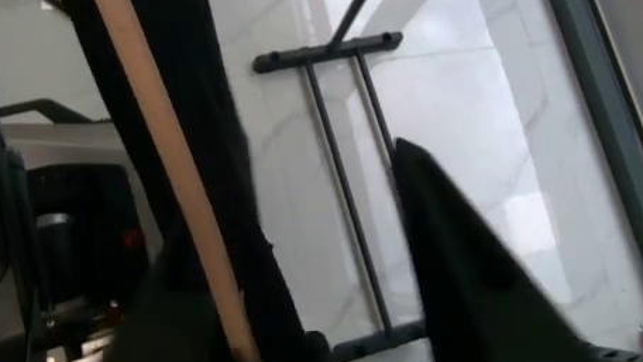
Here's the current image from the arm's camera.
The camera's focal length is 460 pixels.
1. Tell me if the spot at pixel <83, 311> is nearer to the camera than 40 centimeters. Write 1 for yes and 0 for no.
0
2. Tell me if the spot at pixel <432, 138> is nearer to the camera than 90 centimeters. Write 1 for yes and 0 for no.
0
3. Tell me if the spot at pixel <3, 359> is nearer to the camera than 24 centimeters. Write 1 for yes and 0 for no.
0
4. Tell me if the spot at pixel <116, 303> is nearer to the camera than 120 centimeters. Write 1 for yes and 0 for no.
1
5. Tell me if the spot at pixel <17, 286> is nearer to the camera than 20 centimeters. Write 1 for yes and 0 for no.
0
